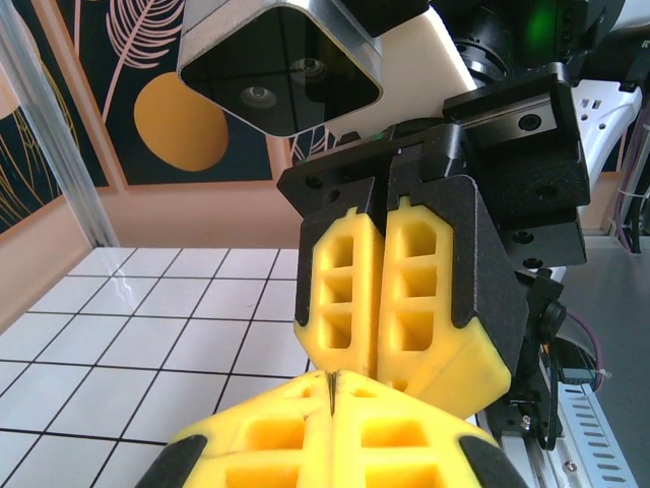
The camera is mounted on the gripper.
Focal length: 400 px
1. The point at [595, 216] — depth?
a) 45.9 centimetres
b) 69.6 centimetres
b
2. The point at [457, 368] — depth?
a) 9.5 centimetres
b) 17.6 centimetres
a
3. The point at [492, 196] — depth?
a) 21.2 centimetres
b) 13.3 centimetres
b
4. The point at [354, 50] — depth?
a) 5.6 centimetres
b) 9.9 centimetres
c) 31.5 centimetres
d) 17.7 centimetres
b
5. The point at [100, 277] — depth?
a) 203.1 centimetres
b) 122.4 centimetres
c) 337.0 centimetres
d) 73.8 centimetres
d
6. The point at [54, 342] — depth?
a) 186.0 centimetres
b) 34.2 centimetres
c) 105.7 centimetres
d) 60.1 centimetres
d
